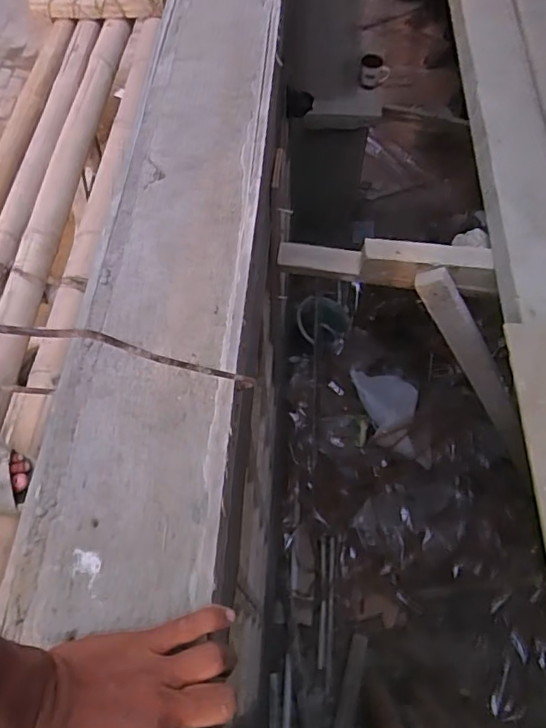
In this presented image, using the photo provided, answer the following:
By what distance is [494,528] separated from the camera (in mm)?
1739

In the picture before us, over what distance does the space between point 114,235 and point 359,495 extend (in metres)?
1.481

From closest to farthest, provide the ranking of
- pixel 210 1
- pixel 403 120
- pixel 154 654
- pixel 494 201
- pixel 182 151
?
pixel 154 654
pixel 182 151
pixel 210 1
pixel 494 201
pixel 403 120

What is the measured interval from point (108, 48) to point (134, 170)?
95.8cm

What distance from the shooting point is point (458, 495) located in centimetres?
178.5

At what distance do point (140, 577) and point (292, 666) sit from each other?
157.6 cm

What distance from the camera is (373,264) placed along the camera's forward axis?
0.977 meters

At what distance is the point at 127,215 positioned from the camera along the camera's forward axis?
1.766 ft

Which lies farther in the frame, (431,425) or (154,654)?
(431,425)

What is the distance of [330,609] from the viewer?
70.42 inches

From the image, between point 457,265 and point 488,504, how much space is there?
1097 millimetres

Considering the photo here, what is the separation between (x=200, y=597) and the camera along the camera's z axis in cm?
38.0

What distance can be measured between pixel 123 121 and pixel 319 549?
1.414 m

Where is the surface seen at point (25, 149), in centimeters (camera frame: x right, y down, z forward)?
(-54.7, -47.3, 122.3)

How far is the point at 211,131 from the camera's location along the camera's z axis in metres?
0.595

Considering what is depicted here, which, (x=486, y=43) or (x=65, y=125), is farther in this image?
(x=65, y=125)

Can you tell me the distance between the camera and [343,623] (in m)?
1.780

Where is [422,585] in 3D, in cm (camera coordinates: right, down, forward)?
(47.0, 69.3, 173.6)

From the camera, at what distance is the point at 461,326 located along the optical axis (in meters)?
1.018

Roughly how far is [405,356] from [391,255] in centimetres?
113.3

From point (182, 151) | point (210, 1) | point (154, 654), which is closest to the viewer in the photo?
point (154, 654)

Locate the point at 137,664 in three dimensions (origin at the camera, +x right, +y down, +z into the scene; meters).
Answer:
(-0.082, 0.182, 0.335)
